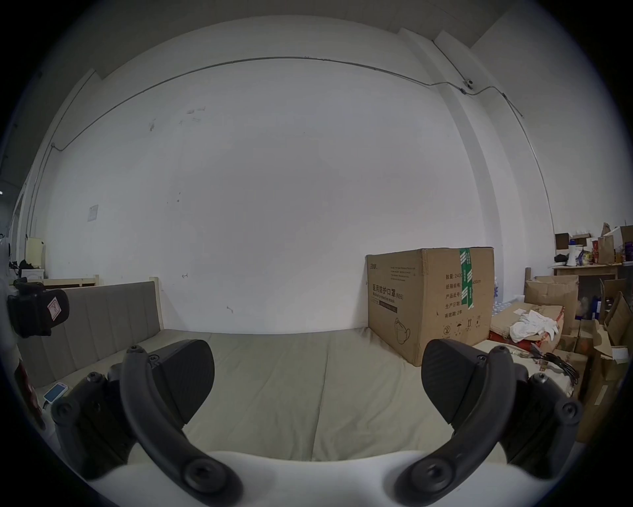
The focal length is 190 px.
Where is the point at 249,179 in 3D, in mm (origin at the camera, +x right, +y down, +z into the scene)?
(-465, -518, 1183)

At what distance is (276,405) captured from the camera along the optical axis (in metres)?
0.454

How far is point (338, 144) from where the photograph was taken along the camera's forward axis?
1280 mm

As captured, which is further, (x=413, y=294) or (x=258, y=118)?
(x=258, y=118)

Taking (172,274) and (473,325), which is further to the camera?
(172,274)

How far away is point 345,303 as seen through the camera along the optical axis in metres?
1.217

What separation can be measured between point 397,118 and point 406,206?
928mm

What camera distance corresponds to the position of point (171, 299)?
3.463 feet

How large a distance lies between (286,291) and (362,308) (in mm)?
529

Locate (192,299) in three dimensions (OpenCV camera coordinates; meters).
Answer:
(-0.855, 0.312, 1.081)

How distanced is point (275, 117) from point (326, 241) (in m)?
1.098

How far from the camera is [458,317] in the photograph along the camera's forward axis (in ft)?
2.120

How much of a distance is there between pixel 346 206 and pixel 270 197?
51.6 centimetres

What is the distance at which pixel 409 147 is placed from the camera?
136.3 centimetres

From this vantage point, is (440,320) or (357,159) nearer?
(440,320)

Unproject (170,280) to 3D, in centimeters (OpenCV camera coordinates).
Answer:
(-104.0, 19.2, 106.5)

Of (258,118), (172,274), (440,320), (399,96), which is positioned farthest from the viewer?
(399,96)

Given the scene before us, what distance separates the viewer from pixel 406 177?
1338mm

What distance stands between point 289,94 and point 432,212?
5.305 feet

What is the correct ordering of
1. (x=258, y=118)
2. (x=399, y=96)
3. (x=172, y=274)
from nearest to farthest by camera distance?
(x=172, y=274) → (x=258, y=118) → (x=399, y=96)

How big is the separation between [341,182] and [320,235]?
0.417m

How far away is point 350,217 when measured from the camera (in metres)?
1.255

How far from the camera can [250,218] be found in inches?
46.10
